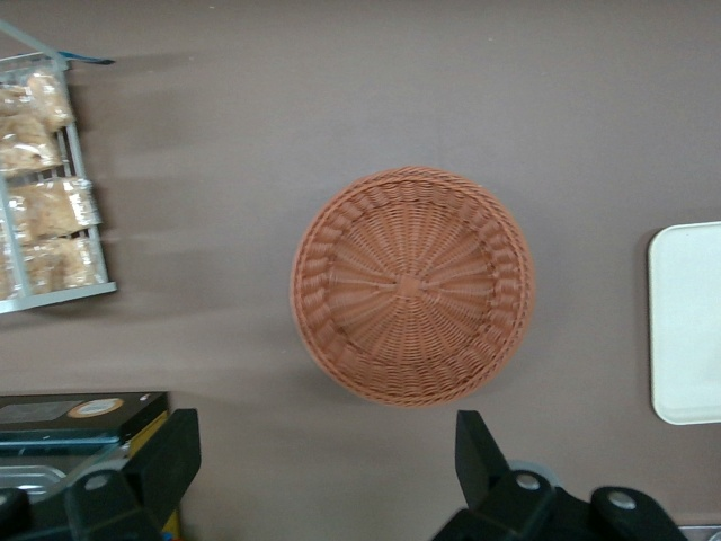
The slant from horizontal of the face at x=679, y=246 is 0°.
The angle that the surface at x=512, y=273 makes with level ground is 58°.
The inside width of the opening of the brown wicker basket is 0.275 m.
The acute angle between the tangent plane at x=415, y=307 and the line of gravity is 89°.
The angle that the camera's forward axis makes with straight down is 6°.
